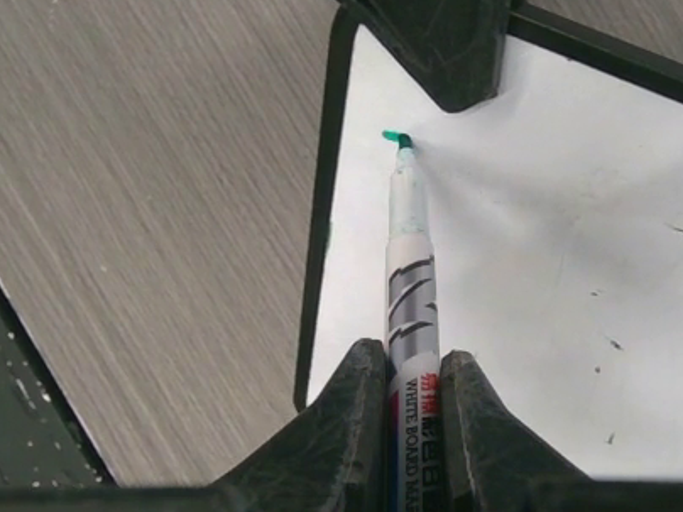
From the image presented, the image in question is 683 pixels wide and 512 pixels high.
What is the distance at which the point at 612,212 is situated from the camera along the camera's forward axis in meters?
0.17

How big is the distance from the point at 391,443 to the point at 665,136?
0.281 ft

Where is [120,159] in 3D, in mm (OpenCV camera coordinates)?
(-98, -43, 347)

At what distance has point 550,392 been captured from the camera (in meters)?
0.22

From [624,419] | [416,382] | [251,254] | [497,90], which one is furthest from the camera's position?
[251,254]

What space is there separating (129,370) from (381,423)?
9.89 inches

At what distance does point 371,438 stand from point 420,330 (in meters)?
0.04

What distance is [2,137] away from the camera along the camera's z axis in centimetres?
35.8

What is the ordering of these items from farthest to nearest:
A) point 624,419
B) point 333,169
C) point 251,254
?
1. point 251,254
2. point 624,419
3. point 333,169

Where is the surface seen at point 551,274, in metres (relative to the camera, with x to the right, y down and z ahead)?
(0.056, 0.005, 0.188)

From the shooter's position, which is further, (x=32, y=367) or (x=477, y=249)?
(x=32, y=367)

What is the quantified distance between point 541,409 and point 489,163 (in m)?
0.10

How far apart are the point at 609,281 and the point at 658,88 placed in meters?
0.06

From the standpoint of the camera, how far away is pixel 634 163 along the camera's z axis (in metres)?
0.15

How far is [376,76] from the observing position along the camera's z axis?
0.17 meters

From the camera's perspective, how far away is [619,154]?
15.3cm

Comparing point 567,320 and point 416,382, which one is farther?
point 567,320

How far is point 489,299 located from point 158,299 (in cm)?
18.6

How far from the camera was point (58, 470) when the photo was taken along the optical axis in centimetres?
35.3

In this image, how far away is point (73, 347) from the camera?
1.154ft

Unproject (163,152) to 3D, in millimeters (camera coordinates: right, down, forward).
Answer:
(-79, -46, 343)

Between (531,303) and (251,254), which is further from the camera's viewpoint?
(251,254)

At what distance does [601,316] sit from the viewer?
0.19 m
